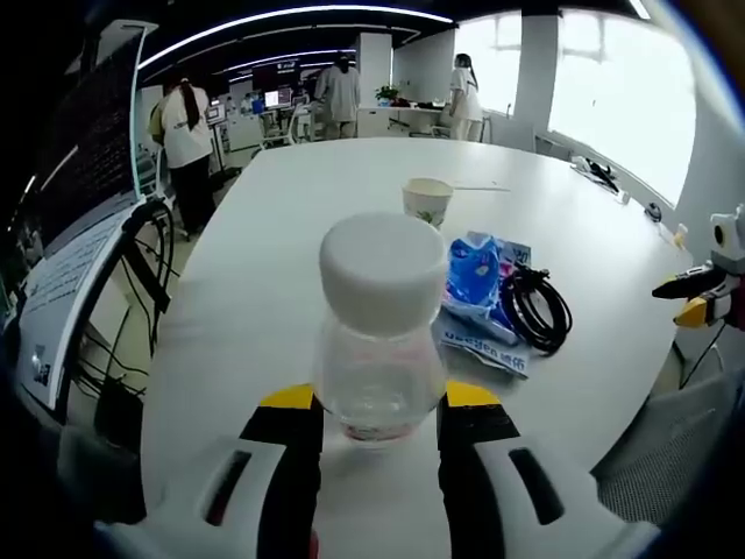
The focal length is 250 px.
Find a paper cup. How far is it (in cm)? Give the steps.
Position in the image: (427, 200)
Edges: (404, 187), (446, 208)
Apparent size = √((446 − 404)² + (208 − 187)²) = 47 px
Physical size ≈ 6.3 cm
Depth = focal length × physical size ÷ apparent size = 250 × 6.3 ÷ 47 = 33.5 cm
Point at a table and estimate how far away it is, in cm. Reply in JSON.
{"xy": [291, 233], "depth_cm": 37.4}
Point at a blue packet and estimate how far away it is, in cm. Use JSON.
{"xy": [472, 274], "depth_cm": 27.6}
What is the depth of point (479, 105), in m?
2.143
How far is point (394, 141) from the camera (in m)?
0.881
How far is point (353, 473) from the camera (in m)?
0.145
